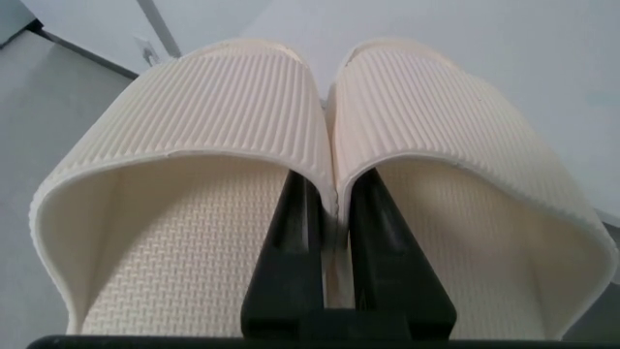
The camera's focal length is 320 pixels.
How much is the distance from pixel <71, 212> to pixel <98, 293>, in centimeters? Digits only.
4.2

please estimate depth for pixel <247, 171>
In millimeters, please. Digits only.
199

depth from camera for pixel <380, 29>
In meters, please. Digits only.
0.378

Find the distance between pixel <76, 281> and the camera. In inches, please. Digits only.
6.2

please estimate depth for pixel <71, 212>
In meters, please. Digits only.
0.150

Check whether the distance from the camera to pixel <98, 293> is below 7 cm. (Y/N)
N

